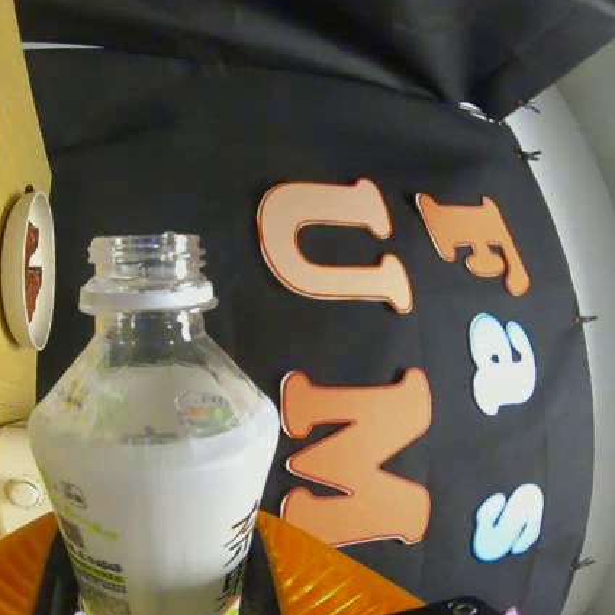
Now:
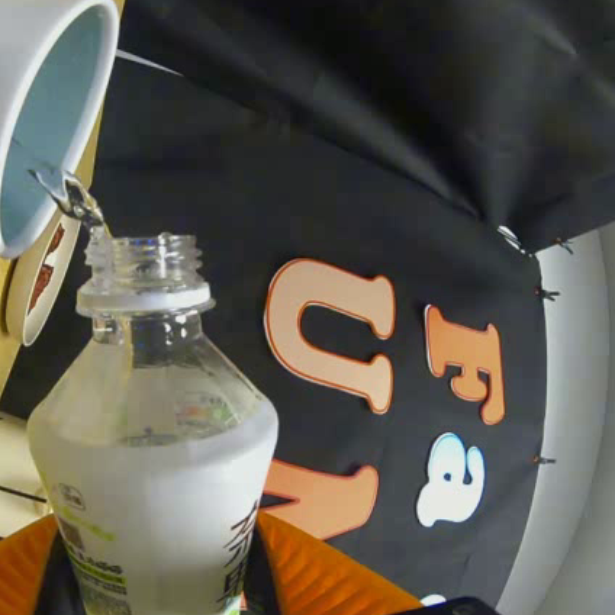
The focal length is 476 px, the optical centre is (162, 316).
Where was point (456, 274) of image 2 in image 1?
[434, 158]
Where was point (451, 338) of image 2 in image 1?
[451, 220]
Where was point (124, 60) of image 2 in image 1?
[40, 51]
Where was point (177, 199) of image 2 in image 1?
[147, 163]
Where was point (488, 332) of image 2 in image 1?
[485, 205]
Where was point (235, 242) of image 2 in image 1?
[213, 187]
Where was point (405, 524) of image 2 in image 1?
[469, 418]
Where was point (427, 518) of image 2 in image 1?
[489, 406]
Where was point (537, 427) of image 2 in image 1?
[567, 287]
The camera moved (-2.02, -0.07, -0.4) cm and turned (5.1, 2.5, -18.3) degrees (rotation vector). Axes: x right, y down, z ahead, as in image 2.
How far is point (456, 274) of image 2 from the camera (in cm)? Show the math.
Same point in image 1: (434, 158)
Lens distortion: too large to triangulate
Depth ~ 98.9 cm
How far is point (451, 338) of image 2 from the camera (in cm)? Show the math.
Same point in image 1: (451, 220)
Lens distortion: too large to triangulate
Depth ~ 92.0 cm
